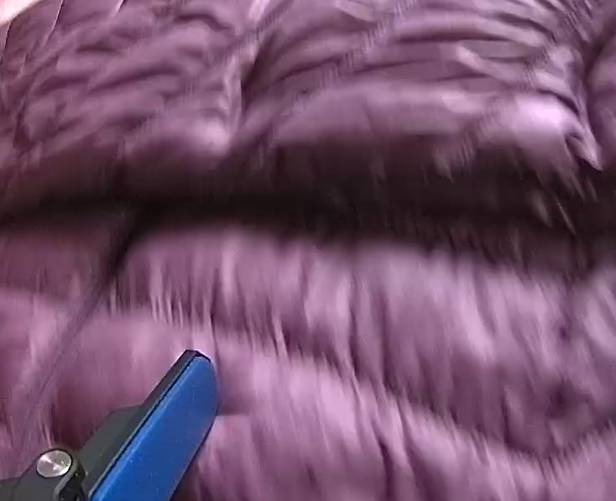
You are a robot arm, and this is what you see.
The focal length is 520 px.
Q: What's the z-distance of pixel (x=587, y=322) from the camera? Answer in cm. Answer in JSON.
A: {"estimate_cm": 10.8}
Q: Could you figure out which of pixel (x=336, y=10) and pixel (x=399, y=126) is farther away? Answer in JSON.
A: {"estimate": "pixel (x=336, y=10)"}
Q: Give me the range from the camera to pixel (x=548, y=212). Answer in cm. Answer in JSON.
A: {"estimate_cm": 12.2}
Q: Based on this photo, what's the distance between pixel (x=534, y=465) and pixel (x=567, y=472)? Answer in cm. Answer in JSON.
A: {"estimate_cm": 0.8}
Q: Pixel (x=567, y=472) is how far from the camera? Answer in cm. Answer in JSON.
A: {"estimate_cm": 9.3}
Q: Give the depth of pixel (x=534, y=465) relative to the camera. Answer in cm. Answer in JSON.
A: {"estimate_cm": 9.6}
